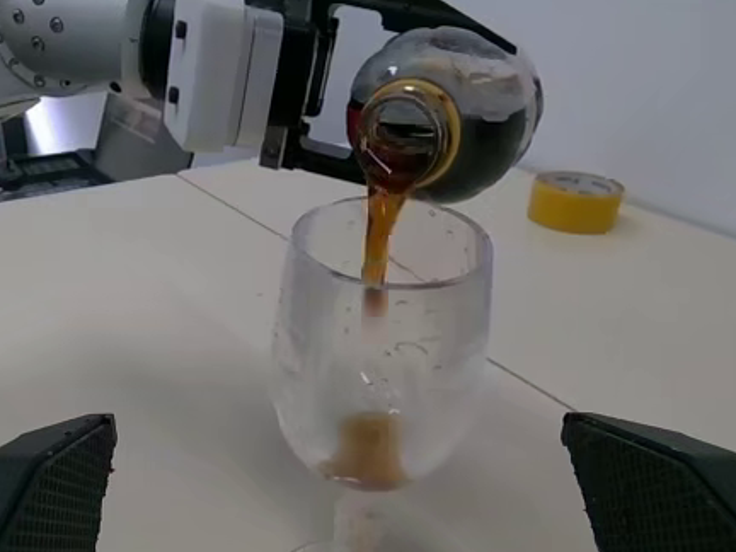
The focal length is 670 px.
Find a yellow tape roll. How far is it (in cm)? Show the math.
Location: (569, 201)
Edges: (532, 195), (618, 209)
Size in pixels = sqrt((618 - 532)**2 + (209 - 195)**2) = 87 px
True size ~ 8.1 cm
Distance = focal length * true size / size in pixels = 670 * 8.1 / 87 = 62.4 cm
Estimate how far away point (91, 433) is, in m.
0.092
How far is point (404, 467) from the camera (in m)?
0.208
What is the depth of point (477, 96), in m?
0.191
